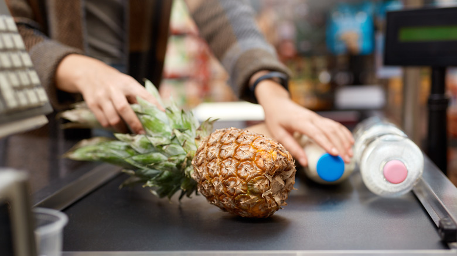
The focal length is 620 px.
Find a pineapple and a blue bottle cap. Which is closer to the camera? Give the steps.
Pineapple: pixel (197, 161), depth ≈ 75.9 cm
Blue bottle cap: pixel (330, 167), depth ≈ 83.9 cm
Depths: 75.9 < 83.9
Answer: pineapple
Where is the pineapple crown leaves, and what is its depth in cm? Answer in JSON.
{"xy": [153, 148], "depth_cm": 82.2}
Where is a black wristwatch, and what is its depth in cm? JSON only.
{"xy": [273, 77], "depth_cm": 101.1}
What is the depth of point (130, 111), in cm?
82.7
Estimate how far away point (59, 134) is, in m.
1.145
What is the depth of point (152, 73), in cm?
137.7
